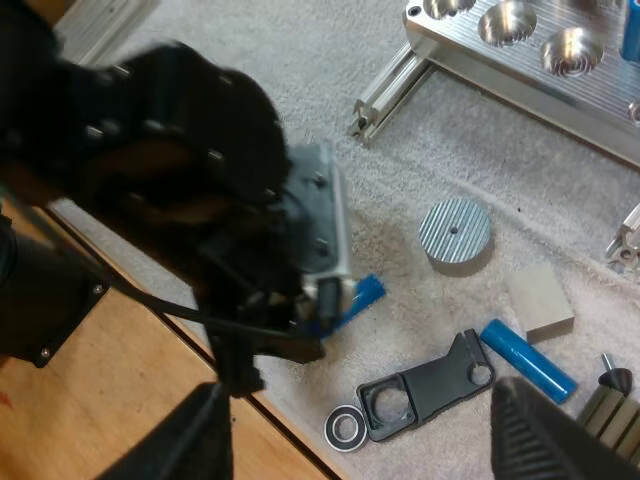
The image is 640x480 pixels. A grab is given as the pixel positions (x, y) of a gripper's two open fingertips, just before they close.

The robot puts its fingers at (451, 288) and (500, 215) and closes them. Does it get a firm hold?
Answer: Yes

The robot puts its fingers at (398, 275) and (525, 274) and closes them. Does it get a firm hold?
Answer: No

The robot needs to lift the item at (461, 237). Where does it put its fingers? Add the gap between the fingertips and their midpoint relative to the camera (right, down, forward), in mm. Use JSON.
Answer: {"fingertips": [[412, 257], [506, 225]], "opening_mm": 70, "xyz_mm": [96, -6, 444]}

